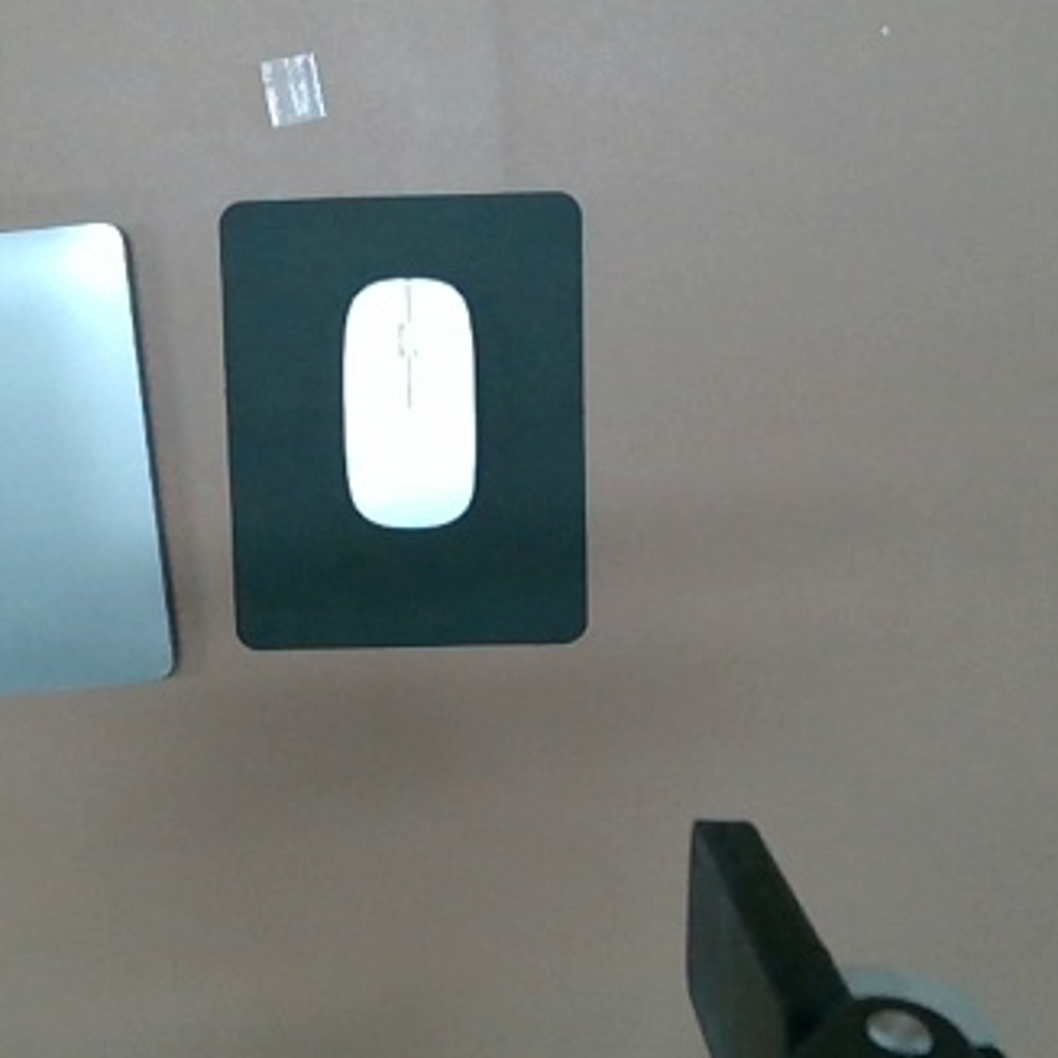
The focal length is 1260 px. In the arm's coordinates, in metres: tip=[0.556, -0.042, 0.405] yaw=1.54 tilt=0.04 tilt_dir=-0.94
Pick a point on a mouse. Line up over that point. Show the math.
Mouse: at (409, 360)
Going straight down, the gripper lands at: (406, 415)
Gap right in the image ≈ 0.002 m
Gap up in the image ≈ 0.024 m
Image right, in the arm's axes = (cos(yaw), sin(yaw)) = (cos(1.54), sin(1.54)) = (0.031, 1.000)
Image up, in the arm's axes = (-sin(yaw), cos(yaw)) = (-1.000, 0.031)
Move = gap right × image right + gap up × image up = 0.002 × (0.031, 1.000) + 0.024 × (-1.000, 0.031) = (-0.024, 0.003) m
New position = tip + move = (0.556, -0.042) + (-0.024, 0.003) = (0.532, -0.039) m
Length of the move = √((-0.024)² + 0.003²) = 0.024 m
Lined up before moving (within 0.02 m)? 0.024 ≥ 0.02, so no
